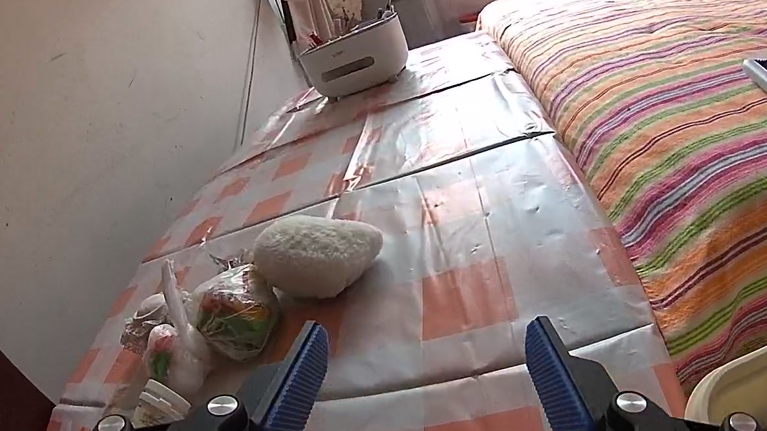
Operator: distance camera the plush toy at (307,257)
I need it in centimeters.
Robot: 26.3 centimetres
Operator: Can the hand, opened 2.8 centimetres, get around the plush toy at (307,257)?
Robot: Nope
